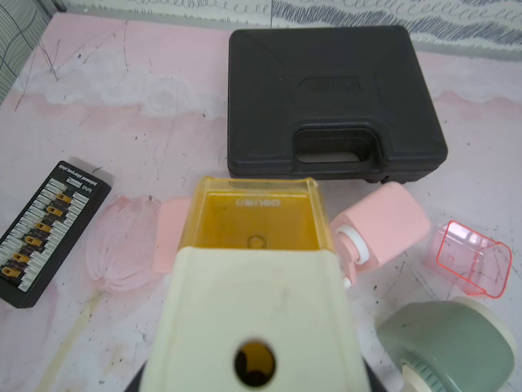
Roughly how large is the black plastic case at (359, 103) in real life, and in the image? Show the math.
Real size ≈ 22.7 cm
Opposite edges: (227, 102), (433, 105)
Size in pixels = √((433 − 227)² + (105 − 102)²) = 206 px
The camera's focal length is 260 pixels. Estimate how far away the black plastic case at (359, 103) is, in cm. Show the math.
Distance = focal length × real size ÷ size in pixels = 260 × 22.7 ÷ 206 = 28.7 cm
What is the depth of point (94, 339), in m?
0.27
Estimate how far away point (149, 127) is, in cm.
35.8
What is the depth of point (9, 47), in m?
0.42
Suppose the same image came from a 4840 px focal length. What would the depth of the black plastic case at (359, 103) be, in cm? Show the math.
Distance = focal length × real size ÷ size in pixels = 4840 × 22.7 ÷ 206 = 533.3 cm
